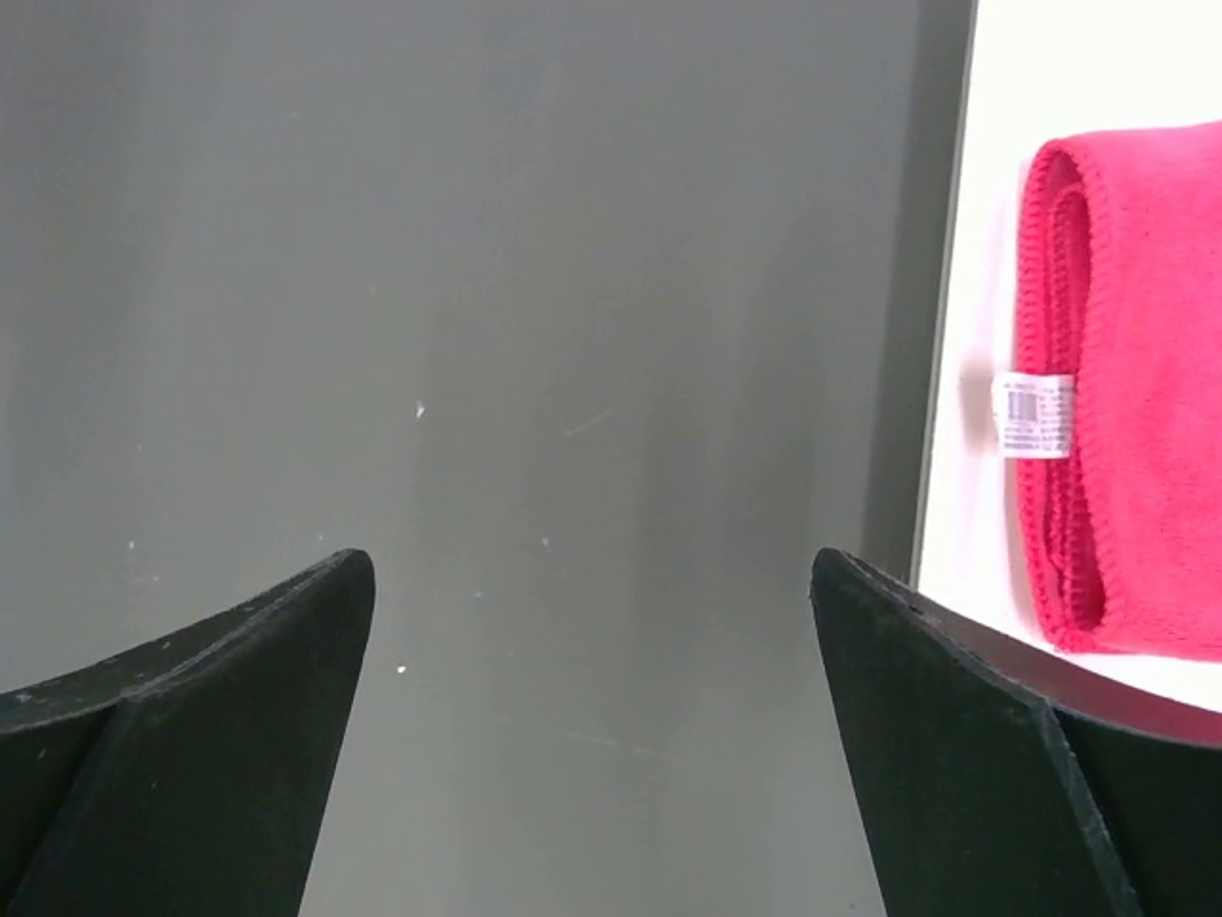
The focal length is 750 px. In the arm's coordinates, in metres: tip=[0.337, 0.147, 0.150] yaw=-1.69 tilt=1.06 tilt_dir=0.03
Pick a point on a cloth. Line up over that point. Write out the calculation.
Cloth: at (1121, 205)
Going straight down, the gripper lands at: (688, 577)
Gap right in the picture ≈ 0.132 m
Gap up in the picture ≈ 0.101 m
Picture right, in the arm's axes = (cos(yaw), sin(yaw)) = (cos(-1.69), sin(-1.69)) = (-0.119, -0.993)
Picture up, in the arm's axes = (-sin(yaw), cos(yaw)) = (0.993, -0.119)
Move = gap right × picture right + gap up × picture up = 0.132 × (-0.119, -0.993) + 0.101 × (0.993, -0.119) = (0.085, -0.143) m
New position = tip + move = (0.337, 0.147) + (0.085, -0.143) = (0.422, 0.004) m
Distance to move = √(0.085² + (-0.143)²) = 0.166 m
Lined up before moving (within 0.02 m)? 0.166 ≥ 0.02, so no
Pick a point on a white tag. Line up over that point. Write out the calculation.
White tag: at (1033, 405)
Going straight down, the gripper lands at: (688, 577)
Gap right in the picture ≈ 0.108 m
Gap up in the picture ≈ 0.048 m
Picture right, in the arm's axes = (cos(yaw), sin(yaw)) = (cos(-1.69), sin(-1.69)) = (-0.119, -0.993)
Picture up, in the arm's axes = (-sin(yaw), cos(yaw)) = (0.993, -0.119)
Move = gap right × picture right + gap up × picture up = 0.108 × (-0.119, -0.993) + 0.048 × (0.993, -0.119) = (0.035, -0.113) m
New position = tip + move = (0.337, 0.147) + (0.035, -0.113) = (0.372, 0.034) m
Distance to move = √(0.035² + (-0.113)²) = 0.118 m
Lined up before moving (within 0.02 m)? 0.118 ≥ 0.02, so no
